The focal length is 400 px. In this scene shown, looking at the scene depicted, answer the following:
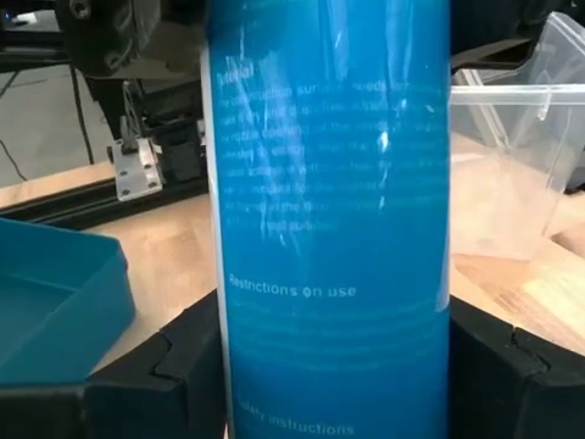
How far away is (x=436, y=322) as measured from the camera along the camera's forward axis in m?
0.071

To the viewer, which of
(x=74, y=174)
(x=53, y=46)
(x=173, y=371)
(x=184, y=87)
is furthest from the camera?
(x=74, y=174)

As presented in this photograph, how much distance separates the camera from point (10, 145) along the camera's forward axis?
2.833 meters

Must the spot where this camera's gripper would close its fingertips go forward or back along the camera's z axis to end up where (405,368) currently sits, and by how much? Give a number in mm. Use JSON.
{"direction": "back", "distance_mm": 42}

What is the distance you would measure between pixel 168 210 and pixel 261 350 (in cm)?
40.7

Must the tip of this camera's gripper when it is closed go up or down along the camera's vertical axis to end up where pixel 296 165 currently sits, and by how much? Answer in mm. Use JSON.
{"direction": "up", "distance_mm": 29}

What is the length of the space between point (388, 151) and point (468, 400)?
4.9cm

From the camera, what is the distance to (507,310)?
291 mm

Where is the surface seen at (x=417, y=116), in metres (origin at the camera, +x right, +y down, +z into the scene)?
(0.020, -0.017, 0.065)

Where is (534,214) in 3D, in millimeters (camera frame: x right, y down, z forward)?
(183, -4, 302)

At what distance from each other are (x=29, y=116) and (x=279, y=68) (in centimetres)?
410.2

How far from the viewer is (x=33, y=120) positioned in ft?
10.661

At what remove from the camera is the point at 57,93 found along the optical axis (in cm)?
382.3

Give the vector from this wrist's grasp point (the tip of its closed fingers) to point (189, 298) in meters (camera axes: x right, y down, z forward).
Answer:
(-0.095, 0.046, 0.222)

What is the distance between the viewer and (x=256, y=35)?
6.3cm

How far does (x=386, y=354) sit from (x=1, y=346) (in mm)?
349

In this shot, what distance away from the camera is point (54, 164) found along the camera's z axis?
2487 mm

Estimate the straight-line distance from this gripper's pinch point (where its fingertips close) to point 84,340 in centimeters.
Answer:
22.4

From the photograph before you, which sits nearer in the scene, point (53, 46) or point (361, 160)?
point (361, 160)

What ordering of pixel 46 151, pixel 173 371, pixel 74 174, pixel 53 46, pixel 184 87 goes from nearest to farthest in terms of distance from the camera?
pixel 173 371, pixel 53 46, pixel 184 87, pixel 74 174, pixel 46 151

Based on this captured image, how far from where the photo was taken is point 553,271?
1.040 feet

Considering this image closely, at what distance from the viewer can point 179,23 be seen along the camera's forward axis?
0.064 metres

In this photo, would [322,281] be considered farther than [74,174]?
No

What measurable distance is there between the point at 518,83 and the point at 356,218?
46.6 cm

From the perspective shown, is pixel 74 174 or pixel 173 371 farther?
pixel 74 174

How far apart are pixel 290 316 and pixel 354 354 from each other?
0.040 ft

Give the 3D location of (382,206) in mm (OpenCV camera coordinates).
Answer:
(14, -2, 64)
